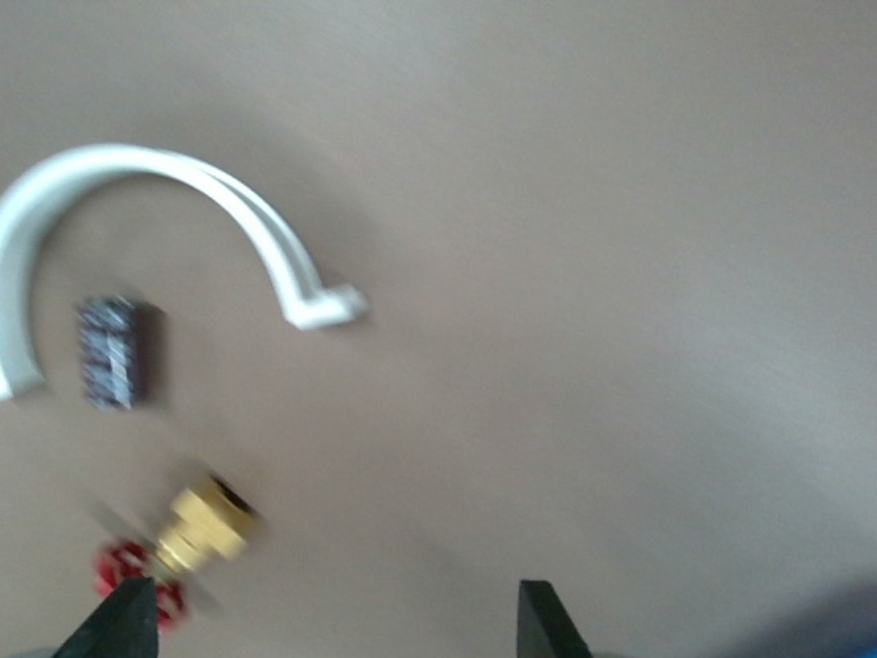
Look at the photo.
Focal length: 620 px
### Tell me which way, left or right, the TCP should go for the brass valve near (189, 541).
Left.

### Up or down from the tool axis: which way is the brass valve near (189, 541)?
Down.

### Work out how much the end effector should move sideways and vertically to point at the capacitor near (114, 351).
Left by 10.5 centimeters and up by 6.6 centimeters.

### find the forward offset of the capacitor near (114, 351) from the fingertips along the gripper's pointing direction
11.3 centimeters.

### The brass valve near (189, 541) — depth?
29.5 centimeters.

